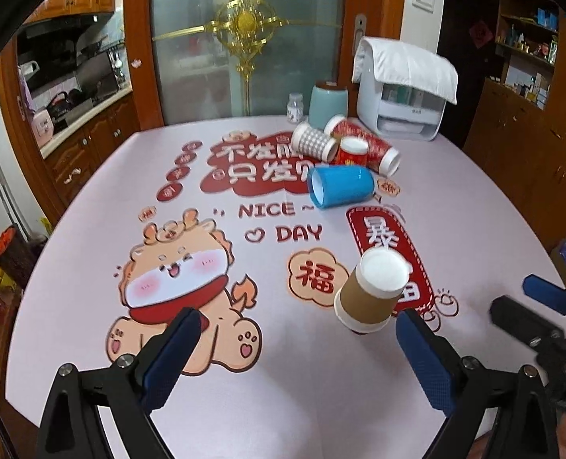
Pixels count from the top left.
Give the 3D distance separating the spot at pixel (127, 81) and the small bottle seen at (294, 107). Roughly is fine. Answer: 221 cm.
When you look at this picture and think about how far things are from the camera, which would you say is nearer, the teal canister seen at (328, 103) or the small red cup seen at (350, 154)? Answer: The small red cup.
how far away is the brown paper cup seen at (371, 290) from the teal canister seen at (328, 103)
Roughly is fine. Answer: 56 cm.
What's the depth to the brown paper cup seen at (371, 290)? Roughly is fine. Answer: 22 cm.
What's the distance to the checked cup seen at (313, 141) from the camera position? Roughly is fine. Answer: 50 cm.
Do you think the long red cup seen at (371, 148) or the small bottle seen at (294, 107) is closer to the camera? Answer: The long red cup.
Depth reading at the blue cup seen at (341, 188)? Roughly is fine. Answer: 38 cm.
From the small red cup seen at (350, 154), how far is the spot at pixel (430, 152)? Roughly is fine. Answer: 39 cm.
